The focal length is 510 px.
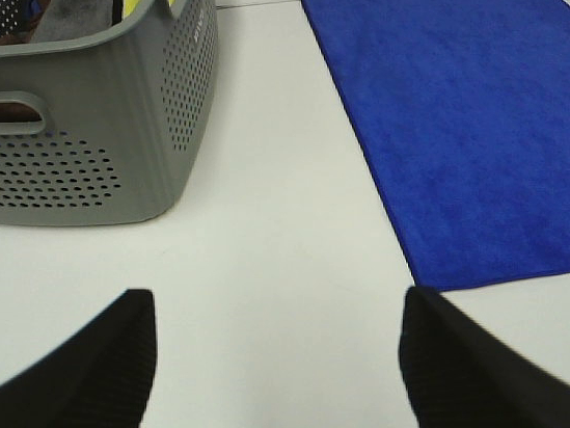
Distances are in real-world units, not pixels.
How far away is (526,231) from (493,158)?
0.087 meters

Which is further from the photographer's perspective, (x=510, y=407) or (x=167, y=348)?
(x=167, y=348)

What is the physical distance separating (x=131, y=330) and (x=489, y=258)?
0.382 metres

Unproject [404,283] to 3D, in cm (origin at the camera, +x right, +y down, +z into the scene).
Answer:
(9.5, 5.5, 41.4)

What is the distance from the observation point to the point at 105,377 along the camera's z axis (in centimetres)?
8.9

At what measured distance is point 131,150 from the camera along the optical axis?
0.380 meters

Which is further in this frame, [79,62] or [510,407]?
[79,62]

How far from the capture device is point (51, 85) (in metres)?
0.322

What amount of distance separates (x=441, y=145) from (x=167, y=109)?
0.271 metres

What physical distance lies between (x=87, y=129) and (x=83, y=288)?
13.6cm

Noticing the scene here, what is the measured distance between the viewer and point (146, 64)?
13.76 inches

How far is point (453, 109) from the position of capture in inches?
21.44

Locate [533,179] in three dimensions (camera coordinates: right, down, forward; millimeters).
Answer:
(230, -33, 481)

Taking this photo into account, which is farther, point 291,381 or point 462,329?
point 291,381

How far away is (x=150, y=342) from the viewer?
115mm

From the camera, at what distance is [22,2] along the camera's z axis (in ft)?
1.901

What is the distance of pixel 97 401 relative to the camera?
8.6 centimetres

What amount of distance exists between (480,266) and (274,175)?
0.198 m

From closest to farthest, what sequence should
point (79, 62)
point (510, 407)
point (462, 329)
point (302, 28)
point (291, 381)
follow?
point (510, 407), point (462, 329), point (79, 62), point (291, 381), point (302, 28)

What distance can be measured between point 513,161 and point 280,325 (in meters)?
0.279

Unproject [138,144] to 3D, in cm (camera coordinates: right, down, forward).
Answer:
(-11.0, -5.2, 38.1)

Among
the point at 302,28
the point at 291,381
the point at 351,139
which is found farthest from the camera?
the point at 302,28

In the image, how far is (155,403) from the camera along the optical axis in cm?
35.8
